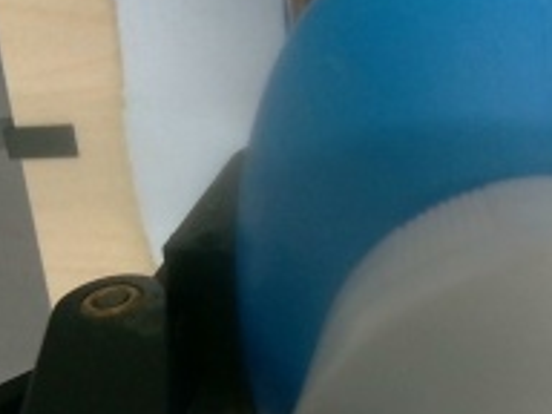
<question>Please give distance of the surface at (165,179) from the surface at (168,41). [millimetres] A rough figure will do. Spell it out.</question>
<answer>eighty-seven millimetres</answer>
<question>Please tell me the depth of the surface at (165,179) as seen from the camera. [millimetres] A rough figure will do. Spell it out.</question>
<answer>four hundred fifteen millimetres</answer>
<question>How far is the surface at (58,56) away from the surface at (504,21)? [millimetres] A rough figure will do. Spell it out.</question>
<answer>three hundred eighty-one millimetres</answer>
<question>how far away is the surface at (472,15) from the camera in this shot
[millimetres] A rough figure will do. Spell it out.</question>
<answer>seventy-seven millimetres</answer>
<question>ok so the surface at (168,41) and the surface at (504,21), which one is further away from the camera in this shot</question>
<answer>the surface at (168,41)</answer>
<question>What's the depth of the surface at (498,93) in this frame? [millimetres] A rough figure will do. Spell it out.</question>
<answer>seventy-four millimetres</answer>
<question>Straight-line distance, the surface at (498,93) to the surface at (472,15)? [millimetres] A rough figure will do. Spell it out.</question>
<answer>twelve millimetres</answer>
<question>i need the depth for the surface at (58,56)
[millimetres] A rough figure will do. Spell it out.</question>
<answer>four hundred fourteen millimetres</answer>
